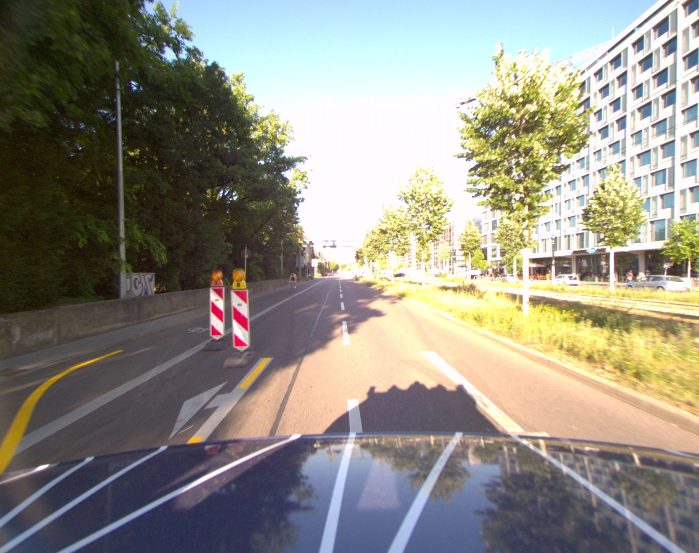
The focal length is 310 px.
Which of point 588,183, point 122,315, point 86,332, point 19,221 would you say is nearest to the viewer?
point 19,221

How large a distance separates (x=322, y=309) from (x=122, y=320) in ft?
24.1

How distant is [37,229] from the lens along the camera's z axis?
7.19 meters

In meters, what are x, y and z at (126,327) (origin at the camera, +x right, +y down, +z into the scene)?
(-6.12, 1.39, 8.69)

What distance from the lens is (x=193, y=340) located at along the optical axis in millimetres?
8251

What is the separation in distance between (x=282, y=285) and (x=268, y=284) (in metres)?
6.25

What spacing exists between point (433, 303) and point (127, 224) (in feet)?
37.9

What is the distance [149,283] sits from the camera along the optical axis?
1156cm

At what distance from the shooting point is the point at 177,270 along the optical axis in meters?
13.6

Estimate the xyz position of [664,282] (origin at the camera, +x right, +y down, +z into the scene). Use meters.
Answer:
(23.36, 0.43, 23.02)

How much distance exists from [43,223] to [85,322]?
2.39 m

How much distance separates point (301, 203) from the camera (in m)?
26.9

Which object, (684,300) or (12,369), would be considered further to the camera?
(684,300)

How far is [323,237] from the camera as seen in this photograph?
173ft

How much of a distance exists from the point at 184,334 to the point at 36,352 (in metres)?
3.24

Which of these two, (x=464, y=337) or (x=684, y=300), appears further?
(x=684, y=300)

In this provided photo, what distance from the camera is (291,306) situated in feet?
50.3

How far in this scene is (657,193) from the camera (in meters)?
35.6

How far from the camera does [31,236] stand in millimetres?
7420

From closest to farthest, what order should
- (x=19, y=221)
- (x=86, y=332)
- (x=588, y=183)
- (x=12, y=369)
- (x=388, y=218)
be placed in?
1. (x=12, y=369)
2. (x=19, y=221)
3. (x=86, y=332)
4. (x=388, y=218)
5. (x=588, y=183)

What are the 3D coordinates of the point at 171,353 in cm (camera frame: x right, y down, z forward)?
(-393, 169, 697)

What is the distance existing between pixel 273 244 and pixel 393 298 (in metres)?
19.4
